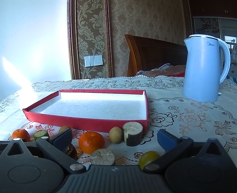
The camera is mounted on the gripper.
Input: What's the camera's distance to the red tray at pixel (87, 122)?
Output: It's 25.1 centimeters away.
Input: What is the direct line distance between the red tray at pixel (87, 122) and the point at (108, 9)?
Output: Roughly 116.0 centimeters.
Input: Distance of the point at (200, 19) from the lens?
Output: 254.6 centimeters, roughly.
